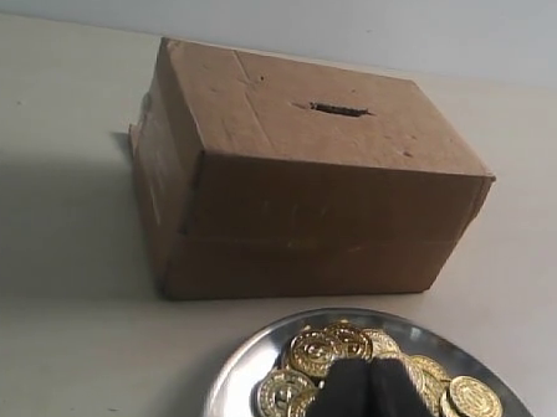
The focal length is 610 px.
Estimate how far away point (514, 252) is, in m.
0.549
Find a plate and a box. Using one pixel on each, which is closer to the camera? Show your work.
Plate: pixel (226, 385), depth ≈ 31.2 cm
Box: pixel (308, 197), depth ≈ 34.5 cm
Depths: 31.2 < 34.5
Closer to the camera: plate
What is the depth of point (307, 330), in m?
0.362
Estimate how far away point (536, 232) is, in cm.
59.3
